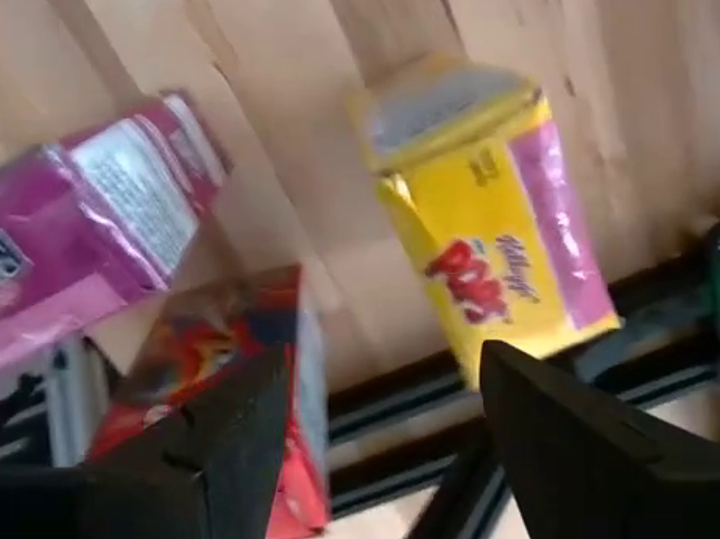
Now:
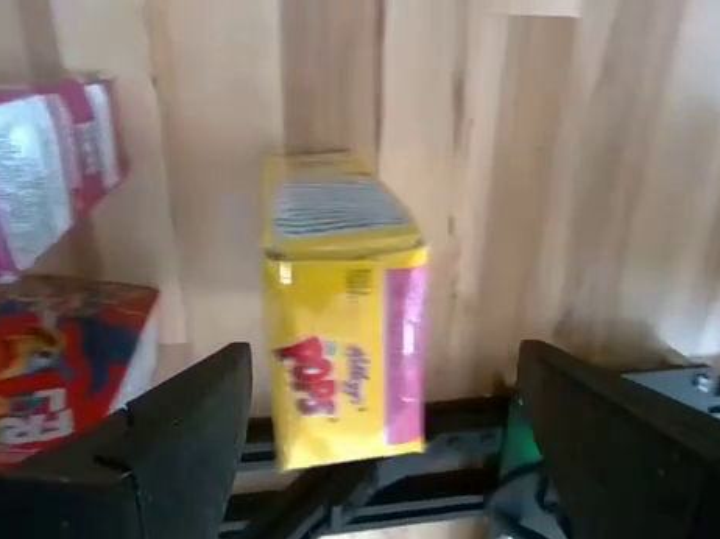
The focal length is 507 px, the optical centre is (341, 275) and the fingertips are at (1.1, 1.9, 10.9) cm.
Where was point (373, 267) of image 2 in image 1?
[492, 143]
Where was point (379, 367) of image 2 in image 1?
[538, 248]
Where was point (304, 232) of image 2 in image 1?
[406, 139]
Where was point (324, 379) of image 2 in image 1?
[484, 281]
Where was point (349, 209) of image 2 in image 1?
[445, 98]
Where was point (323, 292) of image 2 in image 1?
[447, 190]
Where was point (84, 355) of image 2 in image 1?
[257, 343]
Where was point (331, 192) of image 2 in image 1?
[421, 93]
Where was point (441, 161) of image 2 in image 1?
[533, 16]
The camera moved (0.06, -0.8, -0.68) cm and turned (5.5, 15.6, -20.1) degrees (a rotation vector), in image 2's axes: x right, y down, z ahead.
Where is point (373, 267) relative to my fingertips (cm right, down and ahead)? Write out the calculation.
Same point in image 1: (492, 143)
Lens distortion: small
Without the rotation = (492, 143) rotated by (-5.5, -15.6, 20.1) degrees = (376, 231)
Parallax in y = 231 - 267 = -36 px
Pixels from centre = 231 - 275 = -44 px
Depth = (focal length * move down - pixels from centre * move ahead) / parallax = (507 * (-0.8) - (-44) * (-0.68)) / (-36) = (-405.6 - 29.92) / (-36) = -435.52 / (-36) = 12.1 cm
Right of the camera = (x - centre x) * depth / focal length = (373 - 341) * 12.1 / 507 = 0.8 cm
Down from the camera = (y - centre y) * depth / focal length = (267 - 275) * 12.1 / 507 = -0.2 cm
Offset = (right, down, depth) - fingertips = (0.8, -0.2, 12.1) - (1.1, 1.9, 10.9) = (-0.3, -2.1, 1.2) cm
Would closing now pinch that exact spot? no
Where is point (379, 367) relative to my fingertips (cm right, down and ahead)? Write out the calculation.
Same point in image 1: (538, 248)
Lens distortion: small
Without the rotation = (538, 248) rotated by (-5.5, -15.6, 20.1) degrees = (383, 338)
Parallax in y = 338 - 367 = -29 px
Pixels from centre = 338 - 275 = 63 px
Depth = (focal length * move down - pixels from centre * move ahead) / parallax = (507 * (-0.8) - 63 * (-0.68)) / (-29) = (-405.6 - (-42.84)) / (-29) = -362.76 / (-29) = 12.5 cm
Right of the camera = (x - centre x) * depth / focal length = (379 - 341) * 12.5 / 507 = 0.9 cm
Down from the camera = (y - centre y) * depth / focal length = (367 - 275) * 12.5 / 507 = 2.3 cm
Offset = (right, down, depth) - fingertips = (0.9, 2.3, 12.5) - (1.1, 1.9, 10.9) = (-0.2, 0.4, 1.6) cm
Would closing now pinch that exact spot? maybe
